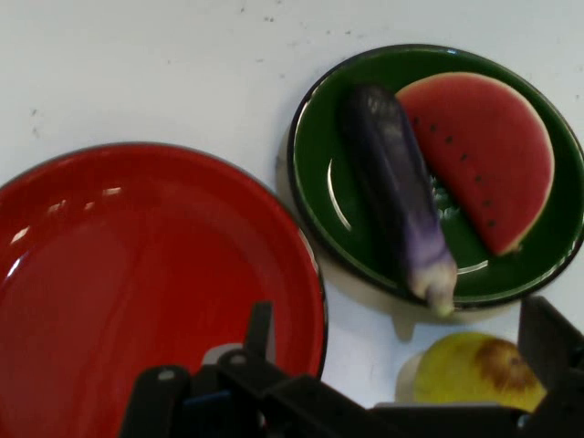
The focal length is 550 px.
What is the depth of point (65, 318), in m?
0.362
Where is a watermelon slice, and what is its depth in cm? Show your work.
Location: (484, 139)
Edge pixels: (437, 75), (538, 216)
Size in pixels = √((538 − 437)² + (216 − 75)²) = 173 px
True size ≈ 13.2 cm
Depth = focal length × true size / size in pixels = 550 × 13.2 / 173 = 42.0 cm
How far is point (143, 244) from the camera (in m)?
0.391
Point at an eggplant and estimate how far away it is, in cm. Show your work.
Location: (376, 130)
Edge pixels: (373, 210), (431, 189)
Size in pixels = √((431 − 373)² + (210 − 189)²) = 62 px
True size ≈ 4.3 cm
Depth = focal length × true size / size in pixels = 550 × 4.3 / 62 = 38.1 cm
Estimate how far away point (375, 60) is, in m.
0.455
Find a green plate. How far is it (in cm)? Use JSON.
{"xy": [325, 189], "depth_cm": 42.2}
